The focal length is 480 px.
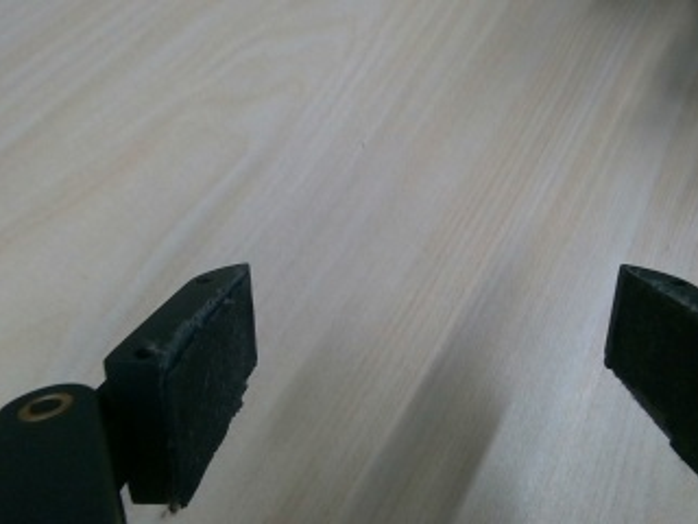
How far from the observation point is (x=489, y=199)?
0.153m

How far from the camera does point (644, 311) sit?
0.081 m

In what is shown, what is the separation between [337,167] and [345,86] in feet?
0.115

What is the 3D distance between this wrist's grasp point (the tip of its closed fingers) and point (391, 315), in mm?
27

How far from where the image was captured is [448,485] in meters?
0.119

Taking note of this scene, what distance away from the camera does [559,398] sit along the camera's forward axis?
0.128 m

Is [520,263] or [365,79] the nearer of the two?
[520,263]

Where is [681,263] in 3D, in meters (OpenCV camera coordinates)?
(0.109, 0.000, 0.145)

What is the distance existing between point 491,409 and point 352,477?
0.135 feet

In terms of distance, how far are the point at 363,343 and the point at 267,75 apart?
103mm

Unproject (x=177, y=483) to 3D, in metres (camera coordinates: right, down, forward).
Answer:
(-0.024, 0.032, 0.070)

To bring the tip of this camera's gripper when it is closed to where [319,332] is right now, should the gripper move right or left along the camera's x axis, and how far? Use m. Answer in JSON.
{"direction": "left", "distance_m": 0.028}

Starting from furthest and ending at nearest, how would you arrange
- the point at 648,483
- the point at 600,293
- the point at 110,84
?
the point at 110,84
the point at 600,293
the point at 648,483

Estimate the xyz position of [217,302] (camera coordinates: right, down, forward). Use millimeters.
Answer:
(-22, 7, 82)

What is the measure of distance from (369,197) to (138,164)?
0.241 ft

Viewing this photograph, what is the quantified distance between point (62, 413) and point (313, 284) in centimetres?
8.2

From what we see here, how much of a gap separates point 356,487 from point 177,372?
0.229ft

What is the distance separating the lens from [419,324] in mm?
136

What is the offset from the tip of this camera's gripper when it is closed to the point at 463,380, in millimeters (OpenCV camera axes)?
(12, 26, 17)

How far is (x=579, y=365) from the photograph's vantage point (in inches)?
5.18

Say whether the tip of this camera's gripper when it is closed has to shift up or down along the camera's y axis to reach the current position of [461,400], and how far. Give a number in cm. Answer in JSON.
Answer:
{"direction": "down", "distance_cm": 3.0}

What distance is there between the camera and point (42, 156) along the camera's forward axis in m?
0.155

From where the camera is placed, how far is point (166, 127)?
16.1 centimetres

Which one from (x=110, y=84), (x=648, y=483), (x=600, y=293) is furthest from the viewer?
(x=110, y=84)

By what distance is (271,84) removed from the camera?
0.170 metres

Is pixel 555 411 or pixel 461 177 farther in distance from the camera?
pixel 461 177
